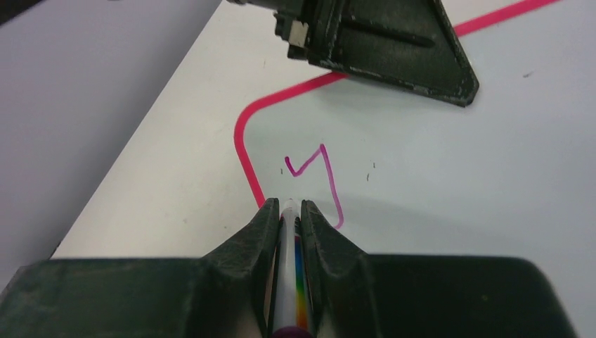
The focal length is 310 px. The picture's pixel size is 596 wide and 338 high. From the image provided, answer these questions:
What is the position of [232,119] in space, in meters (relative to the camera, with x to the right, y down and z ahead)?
(-0.096, -0.075, 0.467)

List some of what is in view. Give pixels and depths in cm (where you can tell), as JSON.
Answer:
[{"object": "white marker pen", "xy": [288, 282]}, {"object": "board", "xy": [457, 177], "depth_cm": 17.2}]

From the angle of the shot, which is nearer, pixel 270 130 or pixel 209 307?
pixel 209 307

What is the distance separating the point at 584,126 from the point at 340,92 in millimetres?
124

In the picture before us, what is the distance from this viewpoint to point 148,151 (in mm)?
525

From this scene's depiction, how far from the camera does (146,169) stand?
51.0 centimetres

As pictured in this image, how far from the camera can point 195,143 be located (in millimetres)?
484

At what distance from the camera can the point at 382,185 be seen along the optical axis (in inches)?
7.25

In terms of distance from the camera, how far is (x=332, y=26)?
0.455ft

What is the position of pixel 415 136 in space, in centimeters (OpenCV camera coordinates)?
(6.8, -1.8, 17.2)

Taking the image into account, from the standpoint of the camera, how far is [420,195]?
180mm

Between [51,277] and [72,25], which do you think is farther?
[72,25]

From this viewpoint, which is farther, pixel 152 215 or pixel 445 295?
pixel 152 215

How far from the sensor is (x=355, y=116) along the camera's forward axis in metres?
0.179

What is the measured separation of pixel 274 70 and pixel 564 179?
38.9cm

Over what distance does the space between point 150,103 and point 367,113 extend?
556 mm

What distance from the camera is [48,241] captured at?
1.849 feet

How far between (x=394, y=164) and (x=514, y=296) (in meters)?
0.154
